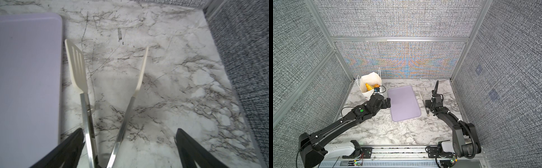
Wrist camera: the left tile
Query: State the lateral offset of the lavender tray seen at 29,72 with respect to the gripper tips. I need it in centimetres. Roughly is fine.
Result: 21 centimetres to the left
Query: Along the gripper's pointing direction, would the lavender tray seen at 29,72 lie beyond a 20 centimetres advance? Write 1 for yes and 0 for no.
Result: 0
